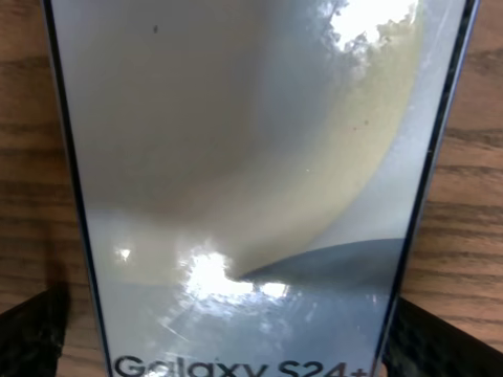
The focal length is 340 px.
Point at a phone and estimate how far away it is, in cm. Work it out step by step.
Position in the image: (254, 157)
Edge pixels: (74, 188), (428, 188)
Size in the image = 428 - 74 = 354 px
Real size ≈ 7.9 cm
Distance from the camera = focal length × real size / size in the image = 340 × 7.9 / 354 = 7.6 cm
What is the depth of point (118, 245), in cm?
8.0
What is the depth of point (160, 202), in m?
0.076
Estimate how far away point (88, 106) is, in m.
0.068
